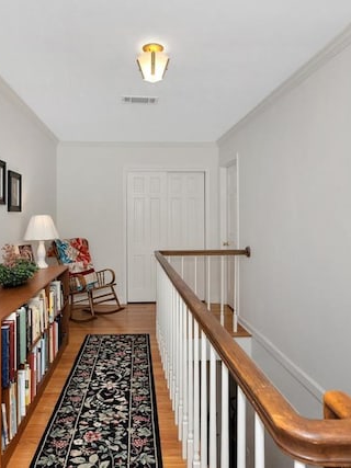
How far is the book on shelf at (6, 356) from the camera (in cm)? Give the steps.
Edge pixels: (5, 324), (5, 387)
True size: about 31.9 cm
Size in the image = 387 - 324 = 63 px
Focal length: about 370 px
Depth = focal length * true size / size in the image = 370 * 31.9 / 63 = 187.3 cm
